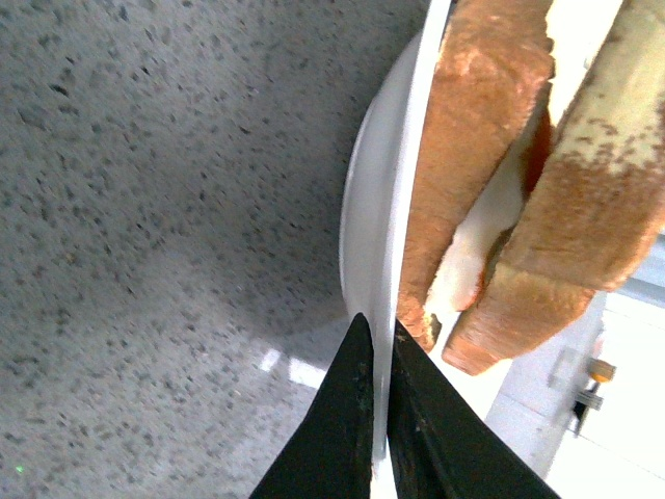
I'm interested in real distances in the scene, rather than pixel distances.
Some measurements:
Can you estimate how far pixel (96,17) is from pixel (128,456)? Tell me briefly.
Roughly 11.7 centimeters.
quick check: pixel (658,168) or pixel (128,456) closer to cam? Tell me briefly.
Going with pixel (658,168).
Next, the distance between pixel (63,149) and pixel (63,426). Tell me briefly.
roughly 7.1 centimeters
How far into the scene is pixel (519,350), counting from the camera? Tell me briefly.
Somewhere near 13.1 centimeters.
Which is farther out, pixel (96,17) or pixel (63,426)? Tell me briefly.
That would be pixel (63,426).
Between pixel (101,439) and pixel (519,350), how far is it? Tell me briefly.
That's roughly 12.7 centimeters.
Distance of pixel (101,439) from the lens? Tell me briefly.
I'd say 11.6 centimeters.
